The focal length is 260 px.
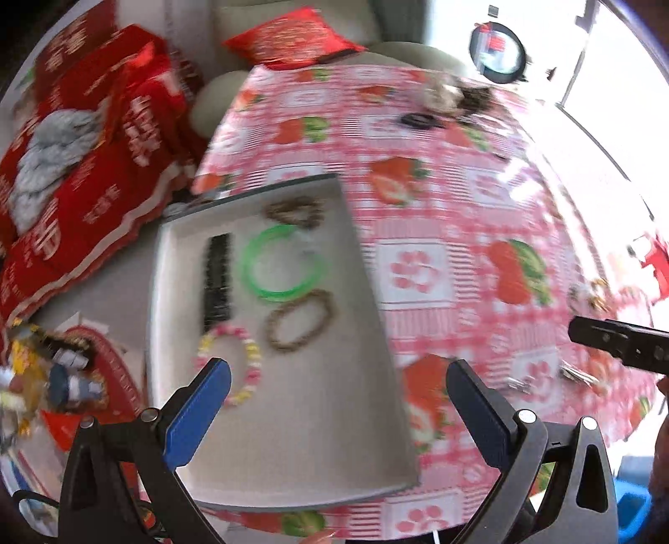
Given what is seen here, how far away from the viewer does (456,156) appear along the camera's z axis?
0.999 feet

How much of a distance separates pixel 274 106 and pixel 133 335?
98.2 centimetres

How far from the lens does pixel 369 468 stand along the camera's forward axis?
0.174m

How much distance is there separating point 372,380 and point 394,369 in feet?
0.099

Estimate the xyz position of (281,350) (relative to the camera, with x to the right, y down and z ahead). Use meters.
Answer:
(-0.049, 0.055, 0.214)

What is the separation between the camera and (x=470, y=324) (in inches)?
8.59

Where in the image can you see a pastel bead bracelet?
[234,364]

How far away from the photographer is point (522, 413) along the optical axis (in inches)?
2.41

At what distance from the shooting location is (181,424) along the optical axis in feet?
0.207

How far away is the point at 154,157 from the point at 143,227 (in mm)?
439

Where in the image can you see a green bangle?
(284, 264)

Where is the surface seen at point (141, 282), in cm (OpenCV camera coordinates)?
(-83.2, -1.4, 86.9)

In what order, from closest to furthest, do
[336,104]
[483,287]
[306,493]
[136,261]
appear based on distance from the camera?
[306,493]
[483,287]
[336,104]
[136,261]

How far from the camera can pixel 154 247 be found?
3.013 ft

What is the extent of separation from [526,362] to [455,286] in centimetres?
11.2

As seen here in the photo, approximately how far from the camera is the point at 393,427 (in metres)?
0.186

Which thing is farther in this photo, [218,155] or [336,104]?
[336,104]

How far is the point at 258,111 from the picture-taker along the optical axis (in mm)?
379

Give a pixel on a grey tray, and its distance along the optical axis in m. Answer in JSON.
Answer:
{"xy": [335, 419], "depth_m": 0.191}

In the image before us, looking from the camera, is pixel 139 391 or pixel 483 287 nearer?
pixel 483 287
